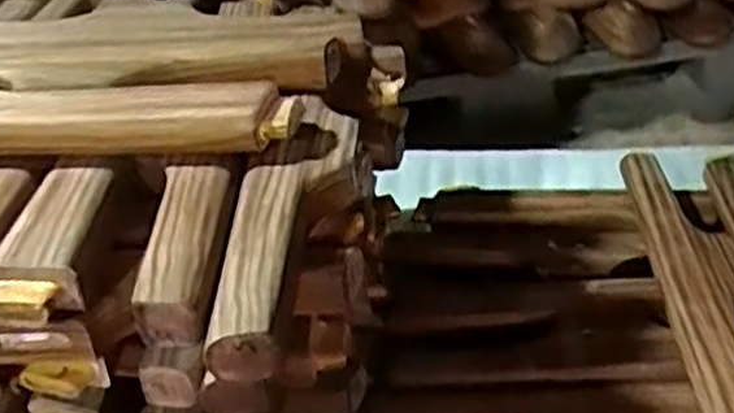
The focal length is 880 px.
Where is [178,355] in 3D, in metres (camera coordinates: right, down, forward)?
(-0.130, 0.103, 0.611)

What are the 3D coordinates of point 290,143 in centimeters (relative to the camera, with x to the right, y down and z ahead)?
(-6.1, -5.0, 69.7)

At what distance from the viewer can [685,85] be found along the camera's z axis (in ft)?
6.175

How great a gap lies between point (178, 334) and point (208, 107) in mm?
210

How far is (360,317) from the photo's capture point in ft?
2.355

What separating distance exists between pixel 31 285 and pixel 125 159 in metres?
0.137

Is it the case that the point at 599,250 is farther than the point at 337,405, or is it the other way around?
the point at 599,250

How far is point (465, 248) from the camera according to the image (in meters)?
1.068

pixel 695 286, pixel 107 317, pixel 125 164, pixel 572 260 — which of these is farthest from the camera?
pixel 572 260

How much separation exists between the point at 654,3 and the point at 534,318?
0.988 m

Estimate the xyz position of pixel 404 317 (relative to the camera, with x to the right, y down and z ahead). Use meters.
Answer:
(0.042, 0.123, 0.977)

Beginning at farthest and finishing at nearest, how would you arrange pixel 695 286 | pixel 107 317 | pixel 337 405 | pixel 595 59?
pixel 595 59, pixel 695 286, pixel 337 405, pixel 107 317

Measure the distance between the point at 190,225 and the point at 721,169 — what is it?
2.339 ft

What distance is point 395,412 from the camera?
0.875 metres

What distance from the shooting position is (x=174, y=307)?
55.5 centimetres

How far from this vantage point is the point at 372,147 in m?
0.764

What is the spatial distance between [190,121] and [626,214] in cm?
60.5

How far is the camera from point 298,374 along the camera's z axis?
2.256 feet

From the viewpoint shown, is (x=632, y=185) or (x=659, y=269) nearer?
(x=659, y=269)

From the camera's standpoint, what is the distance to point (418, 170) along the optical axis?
1.281m

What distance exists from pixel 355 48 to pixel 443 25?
98.6 centimetres

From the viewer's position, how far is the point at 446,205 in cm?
118.3

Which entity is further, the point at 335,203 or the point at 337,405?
the point at 337,405
